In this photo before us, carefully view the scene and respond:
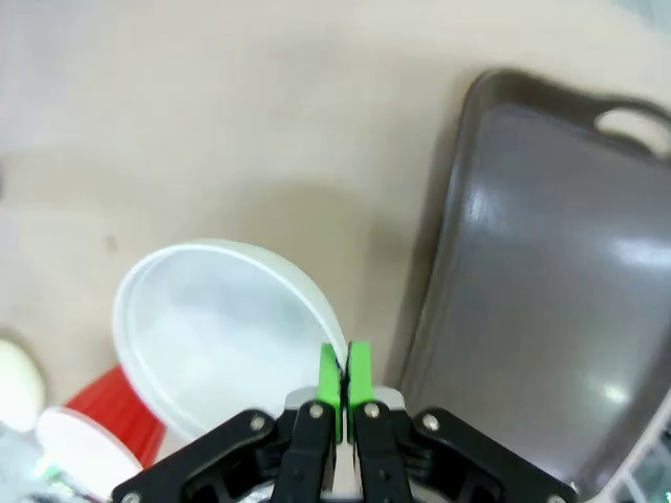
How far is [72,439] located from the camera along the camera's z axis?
0.647 feet

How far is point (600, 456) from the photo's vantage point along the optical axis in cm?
30.8

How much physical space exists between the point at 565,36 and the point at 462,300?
19.4 cm

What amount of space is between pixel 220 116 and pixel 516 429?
1.125 feet

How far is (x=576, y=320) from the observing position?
249 mm

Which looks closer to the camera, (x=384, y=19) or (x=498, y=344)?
(x=384, y=19)

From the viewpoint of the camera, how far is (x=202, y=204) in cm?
24.1

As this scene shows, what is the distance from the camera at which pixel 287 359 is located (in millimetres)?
168

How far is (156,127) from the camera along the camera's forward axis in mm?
224

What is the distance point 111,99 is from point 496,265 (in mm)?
291

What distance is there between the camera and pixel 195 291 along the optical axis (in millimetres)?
159

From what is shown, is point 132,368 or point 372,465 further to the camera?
point 132,368

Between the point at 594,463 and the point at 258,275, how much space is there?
42.4 centimetres

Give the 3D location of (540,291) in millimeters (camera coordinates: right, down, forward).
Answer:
(145, 23, 244)

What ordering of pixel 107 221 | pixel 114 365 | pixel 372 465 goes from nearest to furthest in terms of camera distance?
pixel 372 465 < pixel 107 221 < pixel 114 365

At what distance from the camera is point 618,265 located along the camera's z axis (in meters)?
0.23

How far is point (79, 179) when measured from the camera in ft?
0.79

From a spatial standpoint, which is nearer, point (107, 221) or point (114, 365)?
point (107, 221)

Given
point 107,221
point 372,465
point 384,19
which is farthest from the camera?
point 107,221

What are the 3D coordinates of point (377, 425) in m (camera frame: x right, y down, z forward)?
(0.011, 0.045, 0.097)

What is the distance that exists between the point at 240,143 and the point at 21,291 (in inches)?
11.02

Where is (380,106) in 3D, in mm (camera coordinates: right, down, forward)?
(26, -90, 211)

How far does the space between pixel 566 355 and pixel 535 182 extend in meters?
0.15
